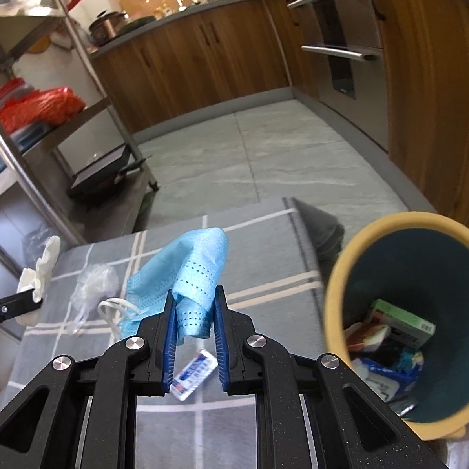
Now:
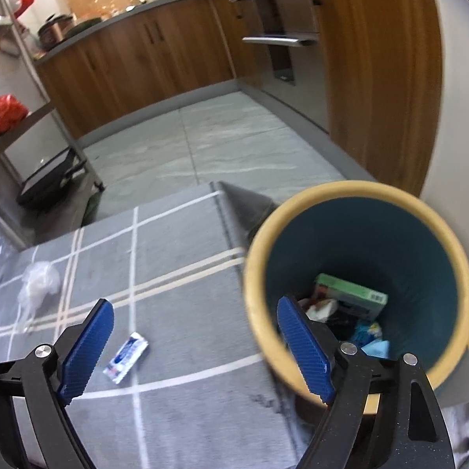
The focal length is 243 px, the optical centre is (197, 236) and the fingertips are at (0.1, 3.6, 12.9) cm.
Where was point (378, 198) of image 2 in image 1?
[444, 232]
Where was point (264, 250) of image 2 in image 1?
[345, 277]
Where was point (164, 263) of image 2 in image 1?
[237, 279]
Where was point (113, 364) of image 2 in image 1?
[178, 380]
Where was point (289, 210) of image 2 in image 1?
[368, 238]
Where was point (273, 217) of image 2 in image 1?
[354, 243]
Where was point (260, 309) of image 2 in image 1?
[340, 338]
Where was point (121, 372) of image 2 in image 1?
[187, 389]
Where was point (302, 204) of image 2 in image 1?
[379, 232]
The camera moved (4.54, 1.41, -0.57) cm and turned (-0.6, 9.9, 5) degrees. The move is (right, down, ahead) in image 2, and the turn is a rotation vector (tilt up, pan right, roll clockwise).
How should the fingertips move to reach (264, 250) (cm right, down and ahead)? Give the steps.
Match in image 1: (345, 277)
Lens distortion: too large to triangulate
Depth by eye ~ 23.4 cm
Right of the camera ~ 6.7 cm
Down from the camera ~ 1.3 cm
From the fingertips = (right, down, depth) - fingertips = (6.7, 1.3, 23.4) - (0.1, 3.6, 12.9) = (6.6, -2.3, 10.5) cm
Between the fingers? no
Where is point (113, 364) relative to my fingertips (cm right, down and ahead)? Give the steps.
Match in image 1: (178, 380)
Lens distortion: too large to triangulate
Depth by eye ~ 21.7 cm
Right of the camera ~ -8.8 cm
Down from the camera ~ 13.3 cm
From the fingertips = (right, down, depth) - fingertips = (-8.8, 13.3, 21.7) - (0.1, 3.6, 12.9) = (-8.9, 9.7, 8.8) cm
Between the fingers? no
